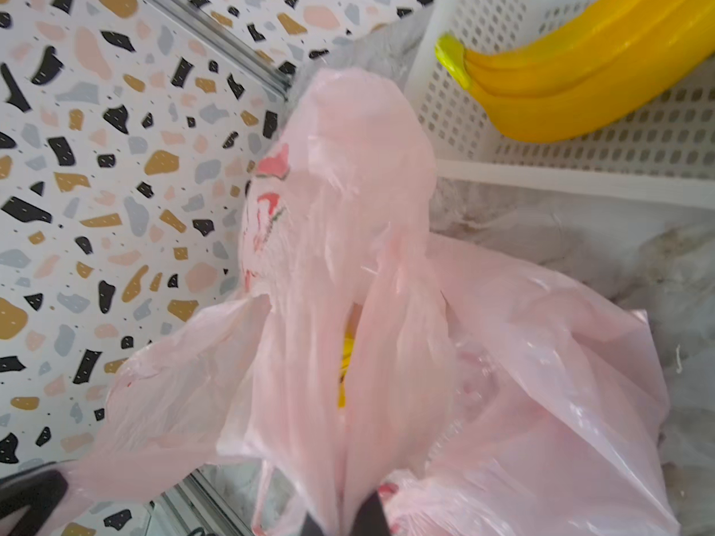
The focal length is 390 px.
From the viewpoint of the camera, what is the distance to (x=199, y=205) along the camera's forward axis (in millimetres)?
723

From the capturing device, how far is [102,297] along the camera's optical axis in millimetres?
625

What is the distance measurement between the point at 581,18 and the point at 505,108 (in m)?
0.09

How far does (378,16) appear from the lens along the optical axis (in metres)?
0.59

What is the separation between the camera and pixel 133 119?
24.87 inches

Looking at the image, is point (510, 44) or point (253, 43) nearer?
point (510, 44)

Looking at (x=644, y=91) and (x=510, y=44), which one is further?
(x=510, y=44)

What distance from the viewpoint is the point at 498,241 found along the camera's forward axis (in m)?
0.37

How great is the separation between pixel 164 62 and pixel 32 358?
1.634ft

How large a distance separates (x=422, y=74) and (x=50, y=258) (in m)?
0.60

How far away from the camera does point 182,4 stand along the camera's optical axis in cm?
64.1

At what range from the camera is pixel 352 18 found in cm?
60.4

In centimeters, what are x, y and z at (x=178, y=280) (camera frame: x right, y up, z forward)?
(-33.5, -2.1, 70.8)

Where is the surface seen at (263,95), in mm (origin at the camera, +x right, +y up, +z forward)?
(-199, 339, 791)

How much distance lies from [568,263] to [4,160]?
0.72 metres

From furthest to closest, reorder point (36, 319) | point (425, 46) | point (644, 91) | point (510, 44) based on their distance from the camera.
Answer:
point (36, 319) > point (510, 44) > point (425, 46) > point (644, 91)

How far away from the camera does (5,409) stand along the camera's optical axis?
21.76 inches

